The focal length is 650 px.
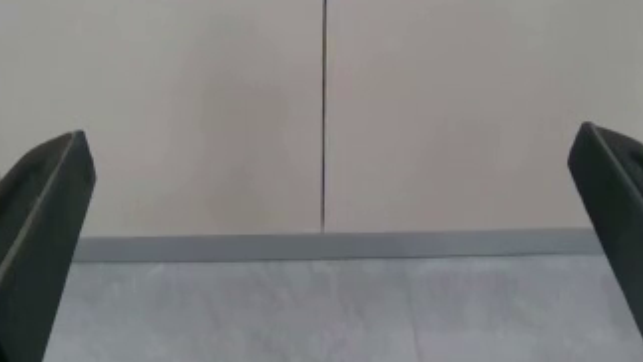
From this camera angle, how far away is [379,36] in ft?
2.227

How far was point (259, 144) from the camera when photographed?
76.8cm

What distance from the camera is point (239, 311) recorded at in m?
0.918

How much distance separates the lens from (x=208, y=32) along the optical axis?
66.1 cm

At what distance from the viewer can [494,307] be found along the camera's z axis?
36.85 inches

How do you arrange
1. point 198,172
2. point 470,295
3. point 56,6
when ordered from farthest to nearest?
1. point 470,295
2. point 198,172
3. point 56,6

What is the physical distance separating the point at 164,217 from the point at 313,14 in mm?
347

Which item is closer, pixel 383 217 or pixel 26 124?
pixel 26 124

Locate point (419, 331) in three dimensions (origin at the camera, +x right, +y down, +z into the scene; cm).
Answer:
(13.2, 20.6, 90.1)

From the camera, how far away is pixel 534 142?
78.9cm

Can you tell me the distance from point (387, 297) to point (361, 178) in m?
0.219

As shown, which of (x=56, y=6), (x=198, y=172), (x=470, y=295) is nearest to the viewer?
(x=56, y=6)

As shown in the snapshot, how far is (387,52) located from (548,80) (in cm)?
18.6

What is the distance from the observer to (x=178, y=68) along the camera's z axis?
68.8 cm

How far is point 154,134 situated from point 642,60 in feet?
1.796

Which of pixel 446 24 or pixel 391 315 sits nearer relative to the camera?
pixel 446 24

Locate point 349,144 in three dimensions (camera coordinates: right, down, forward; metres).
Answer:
(0.031, -0.044, 0.777)

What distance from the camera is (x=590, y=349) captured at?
34.69 inches

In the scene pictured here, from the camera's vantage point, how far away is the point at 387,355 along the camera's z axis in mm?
871

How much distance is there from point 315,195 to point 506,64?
0.281 meters

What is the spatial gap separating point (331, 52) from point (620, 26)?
0.986 feet

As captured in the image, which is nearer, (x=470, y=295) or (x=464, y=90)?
(x=464, y=90)

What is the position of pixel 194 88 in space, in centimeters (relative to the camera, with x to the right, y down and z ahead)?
(-14.2, -10.2, 70.8)
